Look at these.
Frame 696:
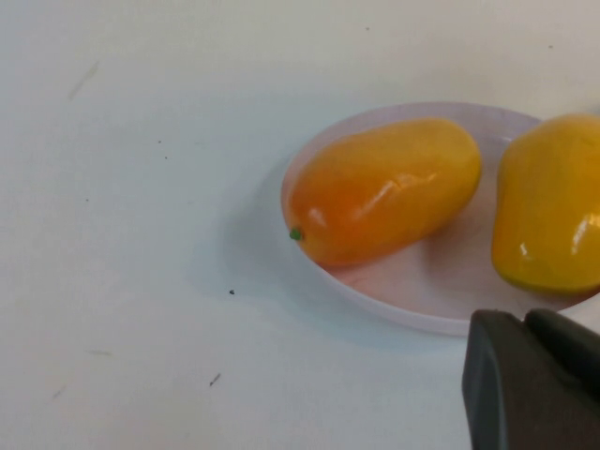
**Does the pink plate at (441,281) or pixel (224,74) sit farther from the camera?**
pixel (224,74)

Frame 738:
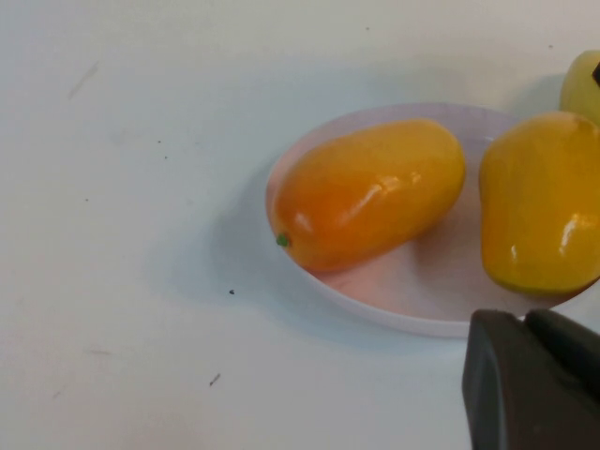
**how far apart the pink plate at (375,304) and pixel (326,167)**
about 2.8 inches

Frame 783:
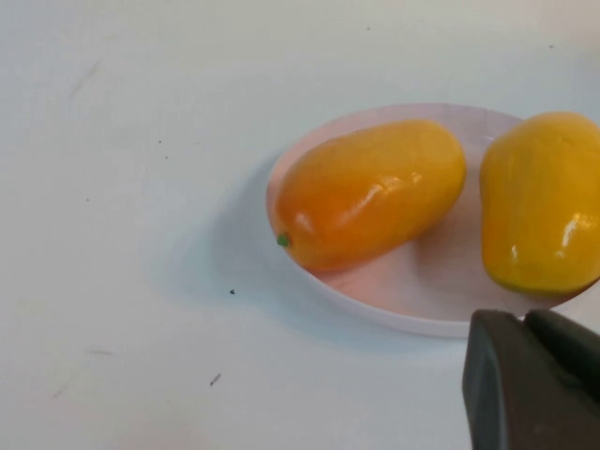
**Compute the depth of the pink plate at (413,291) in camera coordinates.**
about 11.1 inches

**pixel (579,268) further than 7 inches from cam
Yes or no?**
yes

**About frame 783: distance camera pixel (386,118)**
about 14.8 inches

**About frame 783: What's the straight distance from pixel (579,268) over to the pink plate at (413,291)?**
about 3.0 inches

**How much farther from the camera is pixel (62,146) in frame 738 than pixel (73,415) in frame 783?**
6.3 inches

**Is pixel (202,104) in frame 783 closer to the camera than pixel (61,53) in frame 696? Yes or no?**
yes

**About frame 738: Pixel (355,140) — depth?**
about 11.4 inches

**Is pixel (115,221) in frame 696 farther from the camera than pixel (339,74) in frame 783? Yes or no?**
no

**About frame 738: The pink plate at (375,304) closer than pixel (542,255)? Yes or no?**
no

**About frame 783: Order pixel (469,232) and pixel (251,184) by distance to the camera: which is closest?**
pixel (469,232)

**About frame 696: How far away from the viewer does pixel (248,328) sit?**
about 10.9 inches

